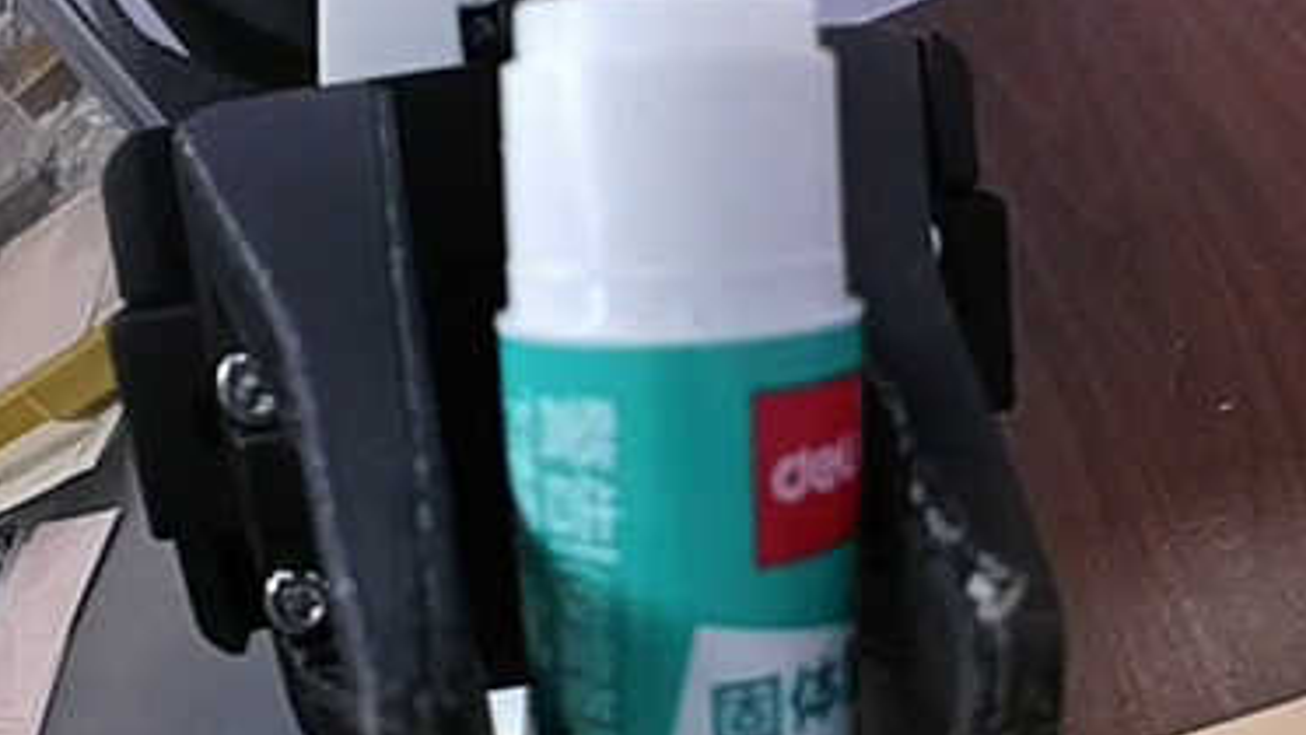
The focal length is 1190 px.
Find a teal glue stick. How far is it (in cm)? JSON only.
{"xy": [684, 316], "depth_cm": 5.2}
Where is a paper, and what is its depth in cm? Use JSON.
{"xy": [1, 708], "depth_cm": 65.3}
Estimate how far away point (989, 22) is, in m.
0.659
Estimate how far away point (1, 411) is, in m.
0.822
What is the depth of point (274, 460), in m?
0.112
